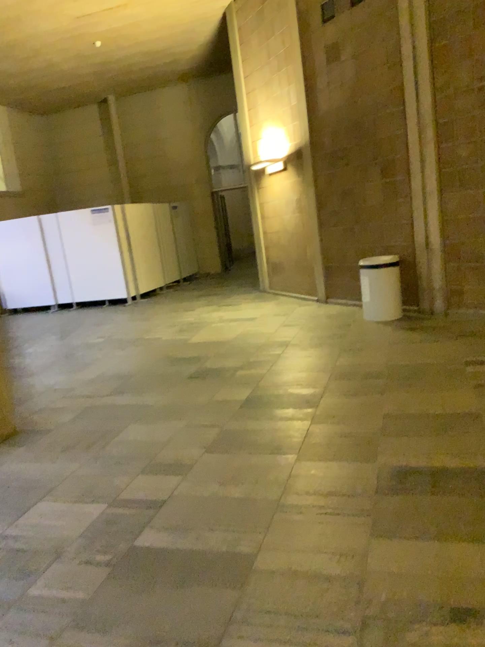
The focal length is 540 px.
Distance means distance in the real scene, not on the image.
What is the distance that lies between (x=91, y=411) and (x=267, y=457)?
1.80m

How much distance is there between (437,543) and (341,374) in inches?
94.7

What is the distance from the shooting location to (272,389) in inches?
173

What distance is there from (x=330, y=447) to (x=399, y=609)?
1348 mm

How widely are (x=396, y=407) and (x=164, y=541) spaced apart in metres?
1.93

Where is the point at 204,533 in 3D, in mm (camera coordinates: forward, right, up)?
(2479, -169, -997)

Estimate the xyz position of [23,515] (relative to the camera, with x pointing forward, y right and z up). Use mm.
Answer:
(2846, -1155, -1052)

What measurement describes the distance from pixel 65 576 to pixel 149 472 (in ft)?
3.02

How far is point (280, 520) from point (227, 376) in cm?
242

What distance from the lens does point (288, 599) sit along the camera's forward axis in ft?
6.51

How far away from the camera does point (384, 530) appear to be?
7.58 ft

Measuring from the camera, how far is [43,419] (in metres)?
4.27

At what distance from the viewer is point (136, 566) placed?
2.30m

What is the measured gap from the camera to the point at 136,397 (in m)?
4.60

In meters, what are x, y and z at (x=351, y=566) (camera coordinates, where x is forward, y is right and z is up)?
(2.12, 0.43, -0.98)

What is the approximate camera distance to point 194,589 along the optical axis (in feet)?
6.91

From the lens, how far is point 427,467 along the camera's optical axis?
281 cm

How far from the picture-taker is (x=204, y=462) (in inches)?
126
